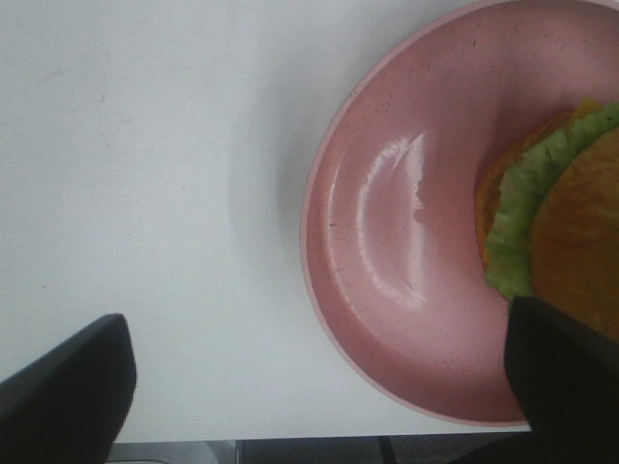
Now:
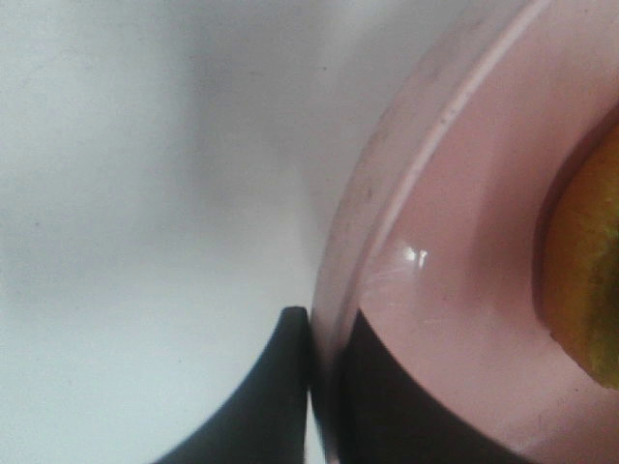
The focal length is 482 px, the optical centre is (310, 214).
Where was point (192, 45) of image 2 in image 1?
[269, 93]
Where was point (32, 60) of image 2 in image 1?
[179, 105]
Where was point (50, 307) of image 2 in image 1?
[180, 252]
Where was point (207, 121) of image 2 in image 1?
[277, 140]
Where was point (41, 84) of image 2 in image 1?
[183, 118]
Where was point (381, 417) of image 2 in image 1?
on the gripper
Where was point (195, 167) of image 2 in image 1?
[269, 170]
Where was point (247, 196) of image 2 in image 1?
[302, 191]
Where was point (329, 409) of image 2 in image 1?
on the gripper
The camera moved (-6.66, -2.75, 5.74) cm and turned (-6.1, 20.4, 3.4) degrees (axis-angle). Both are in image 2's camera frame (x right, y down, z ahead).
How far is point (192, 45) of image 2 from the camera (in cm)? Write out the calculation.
Match in image 1: (269, 93)
Lens distortion: small
Corrected for the turn = (269, 93) rotated by (6.1, -20.4, -3.4) degrees = (67, 29)
Shift in x = 67 - 192 = -125 px
Pixels from centre = 67 - 310 = -243 px
Depth = (focal length × move right - pixels from centre × move ahead) / shift = (482 × (-6.66) - (-243) × 5.74) / (-125) = (-3210.12 - (-1394.82)) / (-125) = -1815.3 / (-125) = 14.5 cm
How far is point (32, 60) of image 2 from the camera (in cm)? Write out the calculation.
Match in image 1: (179, 105)
Lens distortion: small
Corrected for the turn = (179, 105) rotated by (6.1, -20.4, -3.4) degrees = (-54, 38)
Shift in x = -54 - 32 = -86 px
Pixels from centre = -54 - 310 = -364 px
Depth = (focal length × move right - pixels from centre × move ahead) / shift = (482 × (-6.66) - (-364) × 5.74) / (-86) = (-3210.12 - (-2089.36)) / (-86) = -1120.76 / (-86) = 13.0 cm
